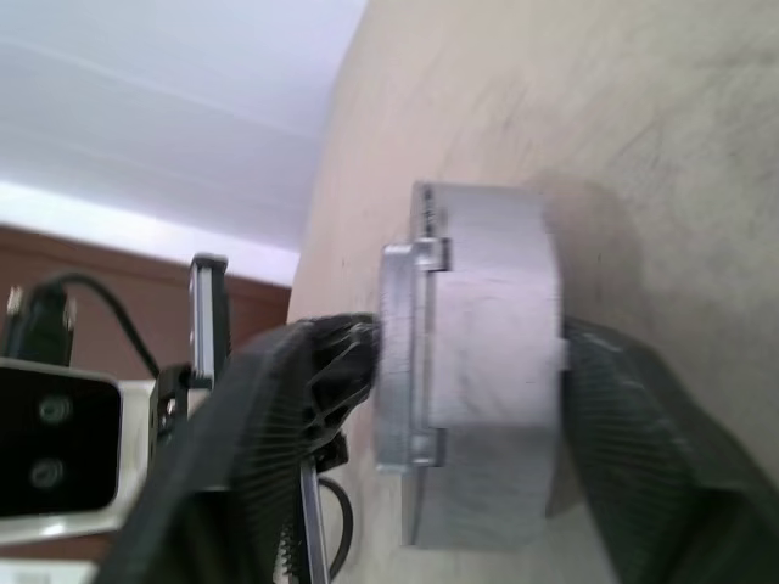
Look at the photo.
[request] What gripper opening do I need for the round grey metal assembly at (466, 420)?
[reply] roughly 3.2 centimeters
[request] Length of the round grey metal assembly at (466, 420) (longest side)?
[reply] roughly 7.8 centimeters
